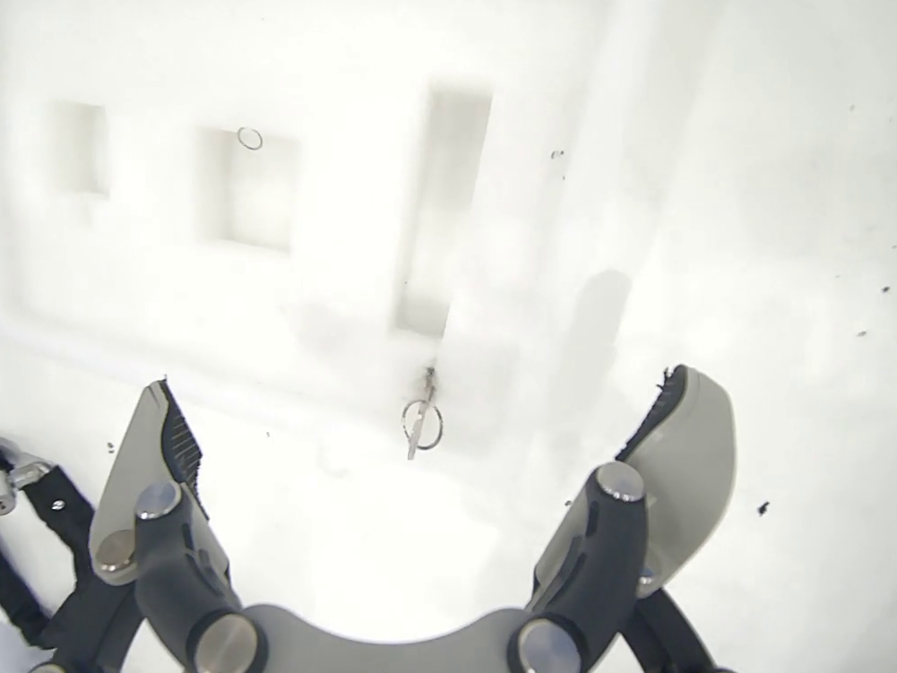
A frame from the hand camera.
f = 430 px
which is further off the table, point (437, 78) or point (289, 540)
point (437, 78)
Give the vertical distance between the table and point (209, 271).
3.2 cm
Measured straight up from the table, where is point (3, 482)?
3.0 cm
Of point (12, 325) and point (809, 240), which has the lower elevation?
point (809, 240)
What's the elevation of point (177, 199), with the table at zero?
3.1 cm
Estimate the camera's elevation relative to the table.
20.0 cm
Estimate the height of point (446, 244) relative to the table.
3.0 cm
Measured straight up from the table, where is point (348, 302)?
3.2 cm
